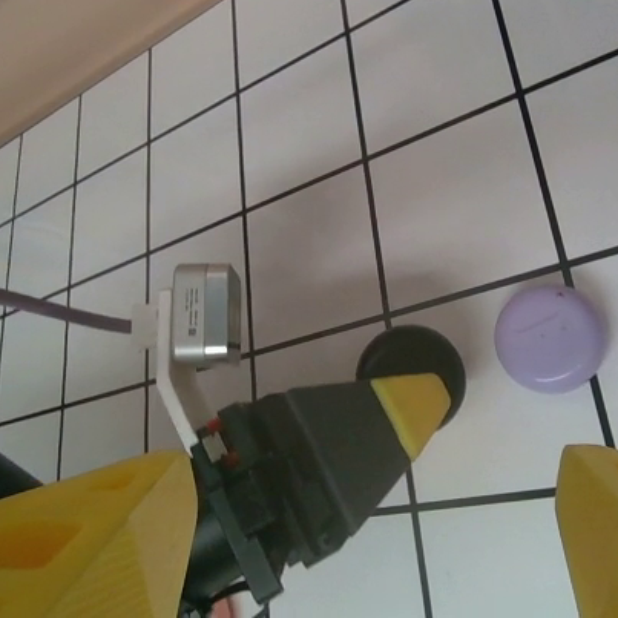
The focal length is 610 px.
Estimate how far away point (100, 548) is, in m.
0.064
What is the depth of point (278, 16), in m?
0.455
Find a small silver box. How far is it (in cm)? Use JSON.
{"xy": [203, 316], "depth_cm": 24.3}
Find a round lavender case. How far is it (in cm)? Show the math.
Pixel: (551, 339)
Opposite edges: (494, 338), (608, 338)
Size in the image = 608 - 494 = 114 px
True size ≈ 4.9 cm
Depth = focal length × true size / size in the image = 610 × 4.9 / 114 = 26.2 cm
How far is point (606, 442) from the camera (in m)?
0.262
